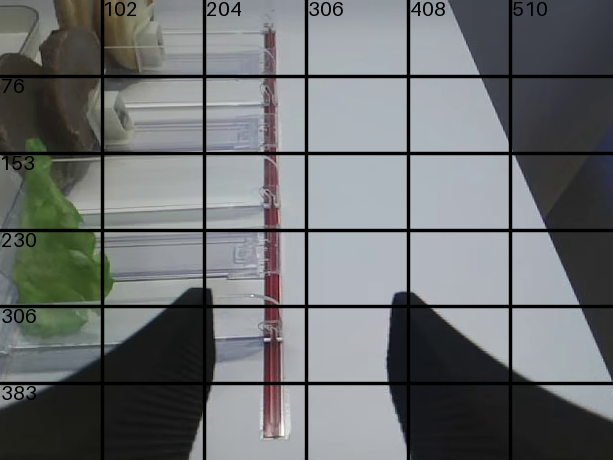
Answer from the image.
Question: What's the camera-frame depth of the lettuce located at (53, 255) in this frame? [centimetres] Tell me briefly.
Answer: Roughly 26.0 centimeters.

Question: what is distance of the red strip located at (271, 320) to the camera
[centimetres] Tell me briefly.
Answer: Depth: 30.2 centimeters.

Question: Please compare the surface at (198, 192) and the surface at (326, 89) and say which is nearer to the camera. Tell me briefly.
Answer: Closer: the surface at (198, 192)

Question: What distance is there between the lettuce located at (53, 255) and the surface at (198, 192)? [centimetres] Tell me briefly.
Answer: Looks like 12.4 centimeters.

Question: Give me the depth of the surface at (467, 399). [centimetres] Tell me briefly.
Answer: 7.2 centimeters.

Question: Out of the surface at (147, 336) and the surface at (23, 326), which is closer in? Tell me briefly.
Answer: Looks like the surface at (147, 336).

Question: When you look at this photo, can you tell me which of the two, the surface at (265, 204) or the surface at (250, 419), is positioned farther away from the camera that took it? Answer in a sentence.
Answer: The surface at (265, 204) is the farther one.

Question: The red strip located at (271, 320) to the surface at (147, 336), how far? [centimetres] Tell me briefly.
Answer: Roughly 21.5 centimeters in a straight line.

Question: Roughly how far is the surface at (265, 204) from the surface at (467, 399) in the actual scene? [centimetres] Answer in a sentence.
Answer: It's about 29.2 centimeters.

